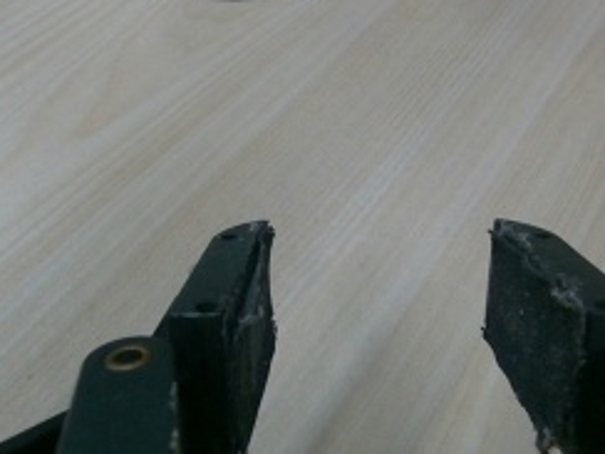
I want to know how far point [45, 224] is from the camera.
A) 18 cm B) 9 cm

A)

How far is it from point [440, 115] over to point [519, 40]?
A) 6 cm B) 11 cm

A)

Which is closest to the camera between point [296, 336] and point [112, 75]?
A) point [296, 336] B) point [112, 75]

A)

